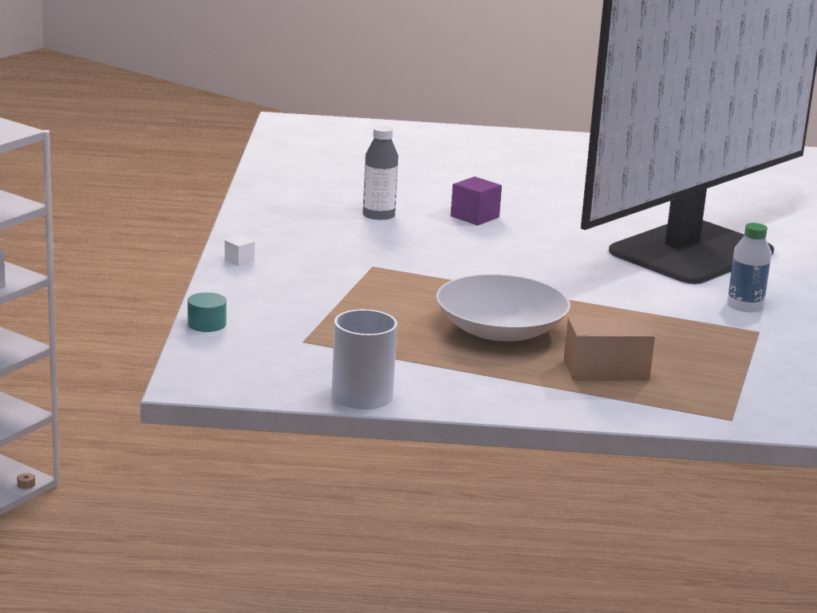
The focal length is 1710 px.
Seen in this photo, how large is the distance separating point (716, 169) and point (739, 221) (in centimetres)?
19.5

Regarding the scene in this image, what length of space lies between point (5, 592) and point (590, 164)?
137.2cm

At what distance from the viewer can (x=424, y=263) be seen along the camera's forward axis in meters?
2.466

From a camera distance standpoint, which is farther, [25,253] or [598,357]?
[25,253]

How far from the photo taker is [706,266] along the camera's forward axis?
2490 mm

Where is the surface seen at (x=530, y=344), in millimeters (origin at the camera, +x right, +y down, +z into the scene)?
(160, 49, 2225)

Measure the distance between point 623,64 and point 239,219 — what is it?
0.654 metres

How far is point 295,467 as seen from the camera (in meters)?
3.477

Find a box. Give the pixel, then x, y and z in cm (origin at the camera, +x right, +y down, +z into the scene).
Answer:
[609, 349], at (24.9, 5.3, 211.9)

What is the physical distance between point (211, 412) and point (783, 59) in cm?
108.9

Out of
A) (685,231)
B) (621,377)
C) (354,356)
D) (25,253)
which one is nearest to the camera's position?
(354,356)

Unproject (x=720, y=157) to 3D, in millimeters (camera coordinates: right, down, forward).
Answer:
(461, -220, 2529)

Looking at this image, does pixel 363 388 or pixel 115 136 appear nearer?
pixel 363 388

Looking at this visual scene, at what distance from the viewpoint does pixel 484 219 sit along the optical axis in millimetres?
2628

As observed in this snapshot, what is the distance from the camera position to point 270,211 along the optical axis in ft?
8.621

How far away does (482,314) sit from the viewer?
2.295 metres

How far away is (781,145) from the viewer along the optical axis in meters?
2.645

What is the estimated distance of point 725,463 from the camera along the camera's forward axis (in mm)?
3593

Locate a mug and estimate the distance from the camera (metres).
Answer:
(364, 359), 2.003 metres
